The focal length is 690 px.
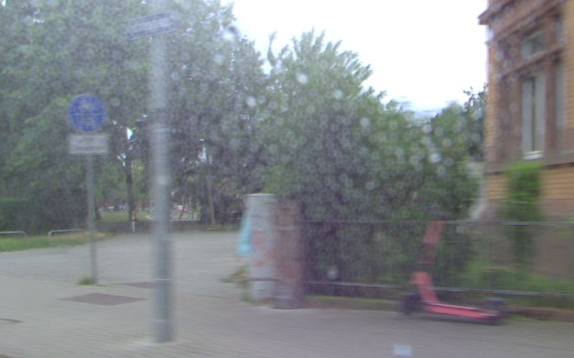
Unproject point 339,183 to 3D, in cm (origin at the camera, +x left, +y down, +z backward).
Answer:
(-63, 6, -827)

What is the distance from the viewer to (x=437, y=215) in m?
7.39

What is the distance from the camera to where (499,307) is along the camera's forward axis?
22.6 feet

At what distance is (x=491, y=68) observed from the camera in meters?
13.5

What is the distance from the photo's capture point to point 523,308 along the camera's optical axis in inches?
290

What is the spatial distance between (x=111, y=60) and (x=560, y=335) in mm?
24504

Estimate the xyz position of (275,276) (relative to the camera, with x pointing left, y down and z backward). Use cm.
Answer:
(14, 122, -893)

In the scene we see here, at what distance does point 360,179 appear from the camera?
324 inches

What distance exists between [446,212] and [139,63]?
855 inches

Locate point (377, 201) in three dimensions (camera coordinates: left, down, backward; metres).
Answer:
(-1.05, 0.25, -7.98)

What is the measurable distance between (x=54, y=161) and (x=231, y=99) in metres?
10.6

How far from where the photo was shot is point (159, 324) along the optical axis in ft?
22.3

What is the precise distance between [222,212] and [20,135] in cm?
1246

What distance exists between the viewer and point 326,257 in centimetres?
842

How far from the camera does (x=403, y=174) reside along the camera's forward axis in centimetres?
816

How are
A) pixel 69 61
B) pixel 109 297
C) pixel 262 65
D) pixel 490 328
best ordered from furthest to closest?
pixel 262 65, pixel 69 61, pixel 109 297, pixel 490 328

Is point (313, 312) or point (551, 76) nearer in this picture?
point (313, 312)

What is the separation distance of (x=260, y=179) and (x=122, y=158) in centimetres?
1601

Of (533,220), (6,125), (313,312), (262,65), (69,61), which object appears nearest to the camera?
(533,220)

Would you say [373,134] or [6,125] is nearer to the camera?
[373,134]

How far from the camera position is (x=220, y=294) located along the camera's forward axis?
9987mm

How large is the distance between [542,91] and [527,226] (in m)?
5.03

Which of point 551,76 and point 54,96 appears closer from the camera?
point 551,76
